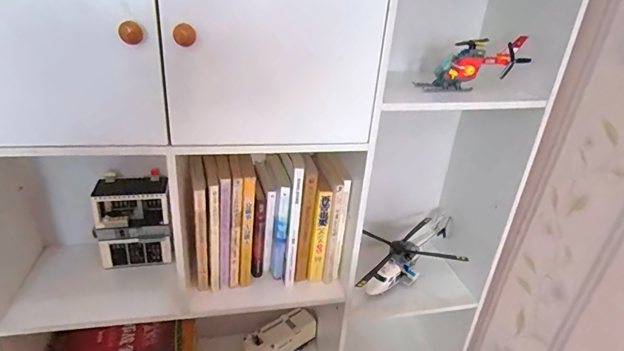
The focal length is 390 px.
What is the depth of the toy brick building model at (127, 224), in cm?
79.0
